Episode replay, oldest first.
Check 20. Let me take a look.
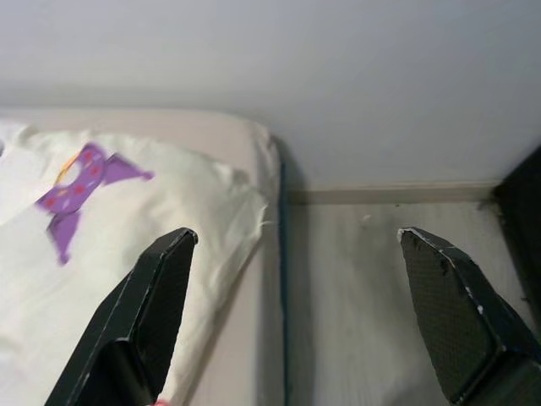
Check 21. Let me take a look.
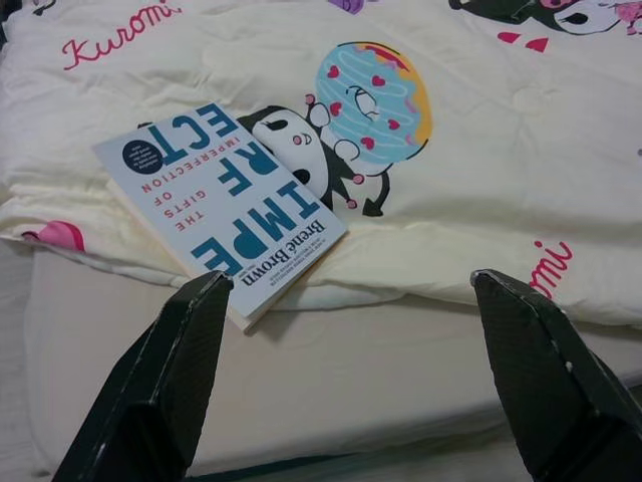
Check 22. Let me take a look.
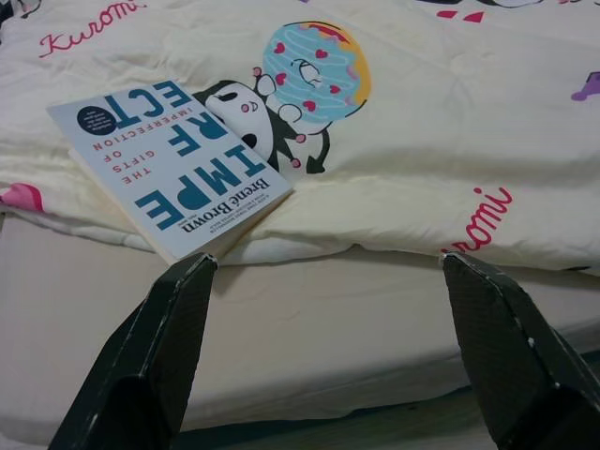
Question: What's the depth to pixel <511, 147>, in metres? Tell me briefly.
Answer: That's 0.335 m.

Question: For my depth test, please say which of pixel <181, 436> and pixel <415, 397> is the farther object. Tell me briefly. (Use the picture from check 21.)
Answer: Pixel <415, 397> sits farther back.

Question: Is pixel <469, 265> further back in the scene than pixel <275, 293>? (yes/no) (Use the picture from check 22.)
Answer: no

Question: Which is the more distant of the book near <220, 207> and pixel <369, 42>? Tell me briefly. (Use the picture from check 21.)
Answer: Pixel <369, 42> is the more distant one.

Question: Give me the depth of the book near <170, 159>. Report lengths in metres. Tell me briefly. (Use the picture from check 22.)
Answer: Its depth is about 0.364 m.

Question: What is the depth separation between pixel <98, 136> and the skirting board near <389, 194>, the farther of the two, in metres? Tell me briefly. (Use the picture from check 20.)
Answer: 0.436 m, approximately.

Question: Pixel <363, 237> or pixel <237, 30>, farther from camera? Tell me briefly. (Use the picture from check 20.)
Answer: Pixel <363, 237> is deeper.

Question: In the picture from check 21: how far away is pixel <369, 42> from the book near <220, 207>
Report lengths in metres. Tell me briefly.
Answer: They're about 0.235 m apart.

